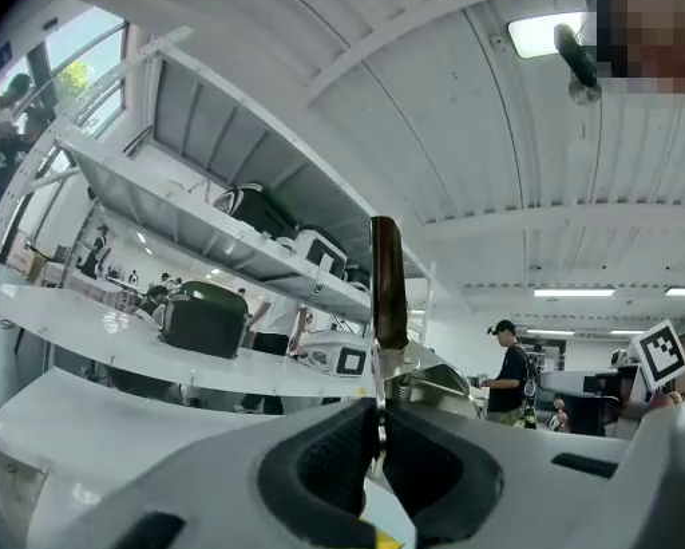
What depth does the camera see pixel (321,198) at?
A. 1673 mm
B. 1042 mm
B. 1042 mm
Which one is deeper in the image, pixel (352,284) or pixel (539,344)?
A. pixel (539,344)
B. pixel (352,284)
A. pixel (539,344)
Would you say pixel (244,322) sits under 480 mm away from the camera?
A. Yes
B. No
B. No
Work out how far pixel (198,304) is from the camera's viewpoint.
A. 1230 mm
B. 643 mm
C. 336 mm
B. 643 mm
